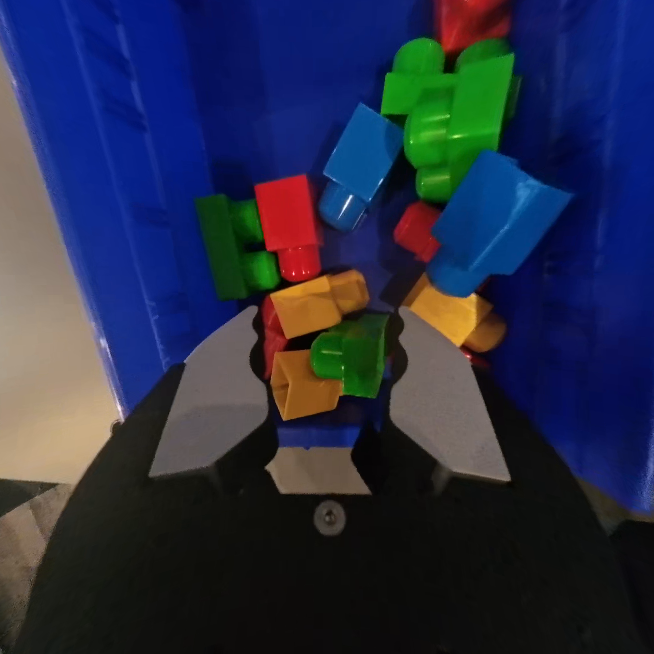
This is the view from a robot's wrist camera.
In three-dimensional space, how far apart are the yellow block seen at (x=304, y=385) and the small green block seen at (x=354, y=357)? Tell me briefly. Around 39 mm, point to point.
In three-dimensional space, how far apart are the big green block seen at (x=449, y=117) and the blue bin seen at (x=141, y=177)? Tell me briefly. Around 147 mm, point to point.
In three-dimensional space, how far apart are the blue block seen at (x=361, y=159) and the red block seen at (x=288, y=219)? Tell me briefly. Around 51 mm, point to point.
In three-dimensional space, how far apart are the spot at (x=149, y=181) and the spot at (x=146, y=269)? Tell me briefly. Around 47 mm, point to point.
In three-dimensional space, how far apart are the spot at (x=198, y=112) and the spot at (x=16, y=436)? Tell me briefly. Around 367 mm, point to point.
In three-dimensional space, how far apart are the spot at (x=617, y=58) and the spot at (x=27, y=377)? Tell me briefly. Around 444 mm, point to point.
